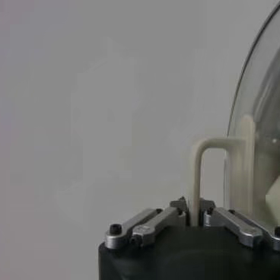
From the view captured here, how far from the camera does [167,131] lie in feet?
1.61

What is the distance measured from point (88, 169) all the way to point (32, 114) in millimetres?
147

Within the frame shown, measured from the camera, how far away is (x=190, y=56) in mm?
479

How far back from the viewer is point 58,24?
0.49 meters

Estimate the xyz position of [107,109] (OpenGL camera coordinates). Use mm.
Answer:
(-59, 59, -496)

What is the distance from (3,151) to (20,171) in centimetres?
4.8

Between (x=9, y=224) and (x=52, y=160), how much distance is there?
146 mm

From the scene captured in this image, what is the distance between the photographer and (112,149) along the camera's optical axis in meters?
0.50

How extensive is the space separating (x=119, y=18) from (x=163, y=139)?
242 mm

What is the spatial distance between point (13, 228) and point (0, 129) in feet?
0.61

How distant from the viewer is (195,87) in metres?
0.48

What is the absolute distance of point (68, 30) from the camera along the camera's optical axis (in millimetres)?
493

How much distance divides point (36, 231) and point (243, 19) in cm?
57.2

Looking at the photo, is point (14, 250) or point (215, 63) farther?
point (14, 250)

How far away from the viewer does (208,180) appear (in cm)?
48.7

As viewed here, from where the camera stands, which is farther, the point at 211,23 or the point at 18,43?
the point at 18,43

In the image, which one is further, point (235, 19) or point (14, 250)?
point (14, 250)

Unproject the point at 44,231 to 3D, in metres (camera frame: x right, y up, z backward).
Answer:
(-0.179, -0.175, -0.510)

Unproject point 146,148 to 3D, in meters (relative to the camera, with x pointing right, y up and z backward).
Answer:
(0.014, -0.017, -0.493)

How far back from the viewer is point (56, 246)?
1.669ft

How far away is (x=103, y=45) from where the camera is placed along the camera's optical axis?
0.49 meters
